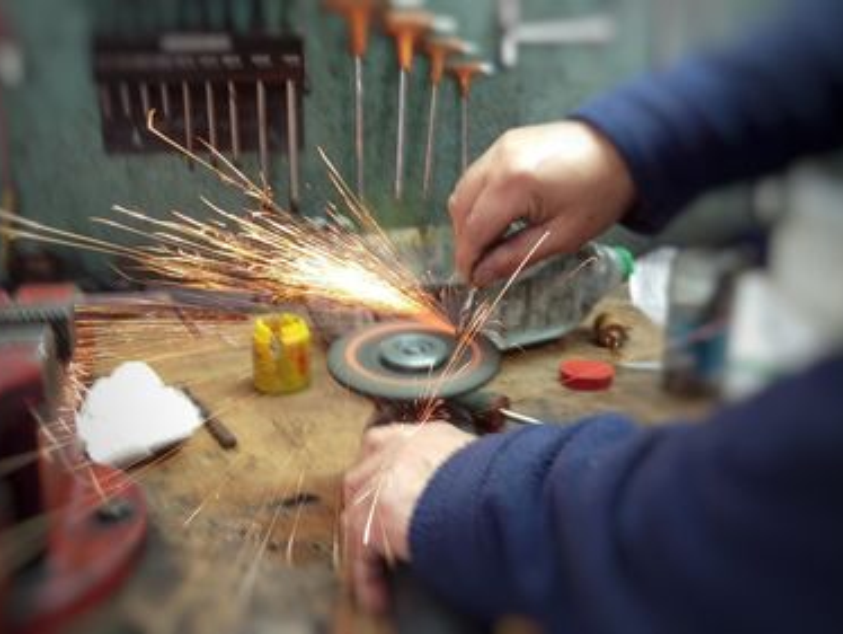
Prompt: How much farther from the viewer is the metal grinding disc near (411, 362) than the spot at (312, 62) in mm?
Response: 184 mm behind.

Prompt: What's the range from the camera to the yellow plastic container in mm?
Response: It's 953 mm away.

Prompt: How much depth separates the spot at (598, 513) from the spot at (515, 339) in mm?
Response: By about 327 mm.

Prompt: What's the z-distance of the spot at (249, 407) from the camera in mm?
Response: About 962 mm.

